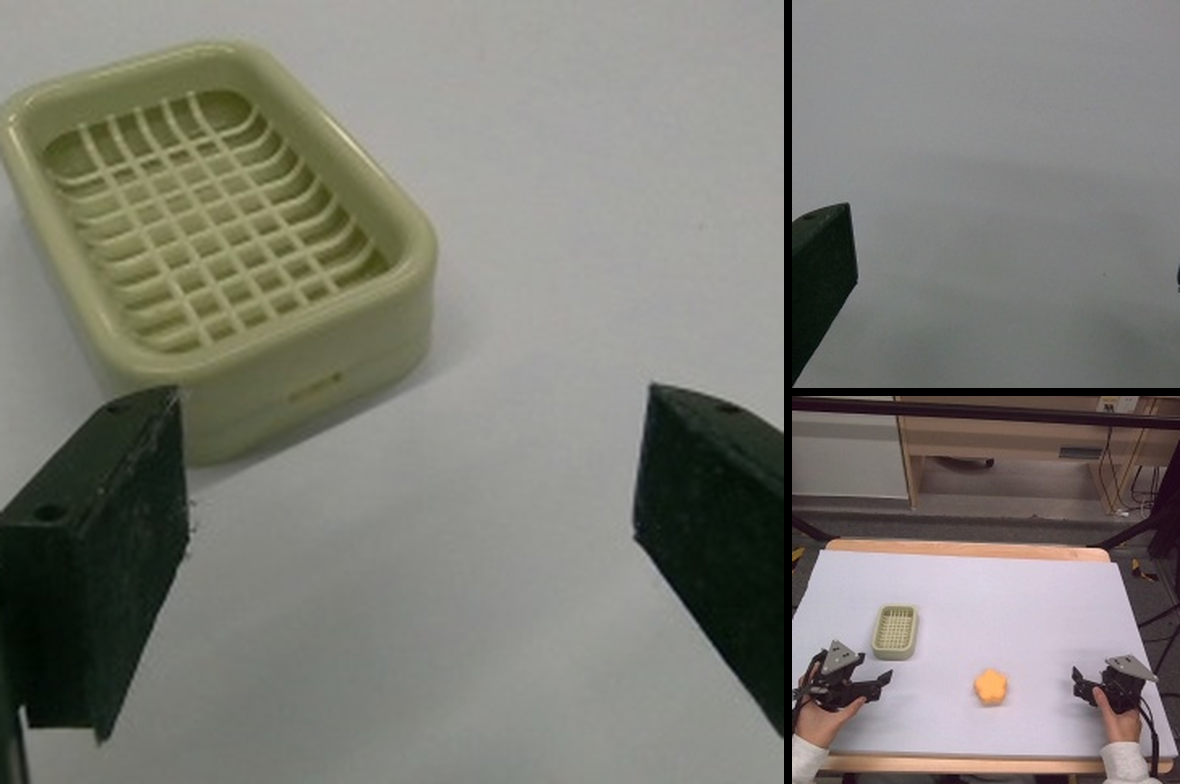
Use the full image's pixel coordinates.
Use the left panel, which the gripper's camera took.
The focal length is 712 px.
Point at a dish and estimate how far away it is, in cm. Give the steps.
Position in the image: (217, 230)
Edge pixels: (74, 302), (369, 161)
Size in pixels = √((369 − 74)² + (302 − 161)²) = 327 px
Real size ≈ 8.3 cm
Distance = focal length × real size / size in pixels = 712 × 8.3 / 327 = 18.1 cm
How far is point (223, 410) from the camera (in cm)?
15.7
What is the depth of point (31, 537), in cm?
6.6
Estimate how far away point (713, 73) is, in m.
0.27
